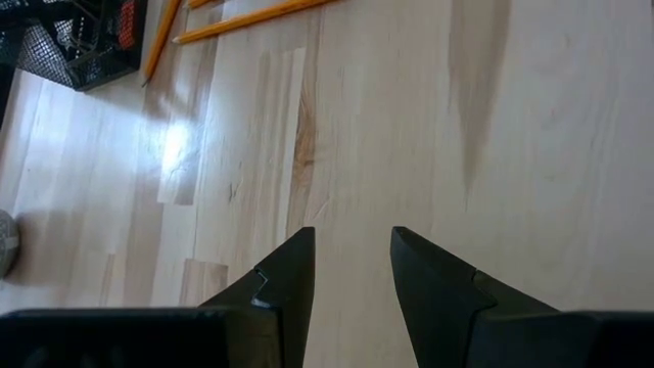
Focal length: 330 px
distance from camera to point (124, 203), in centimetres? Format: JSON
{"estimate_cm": 28.6}

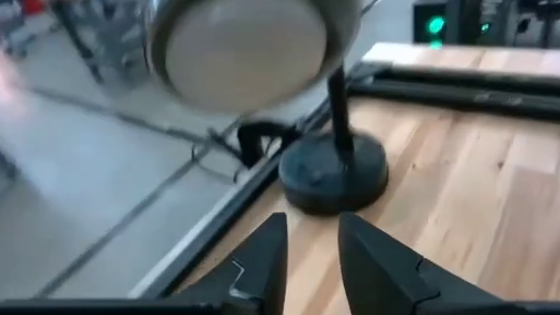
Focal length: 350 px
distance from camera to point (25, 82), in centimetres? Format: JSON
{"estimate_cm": 418.4}

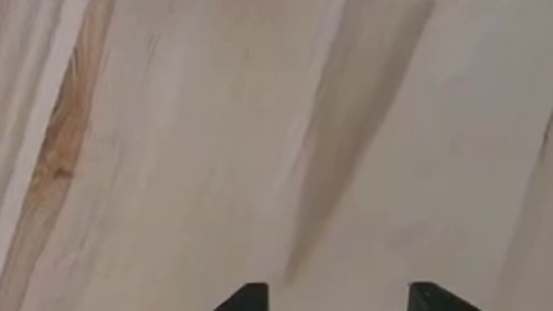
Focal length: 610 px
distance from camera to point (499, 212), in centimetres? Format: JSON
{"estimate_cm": 20.7}

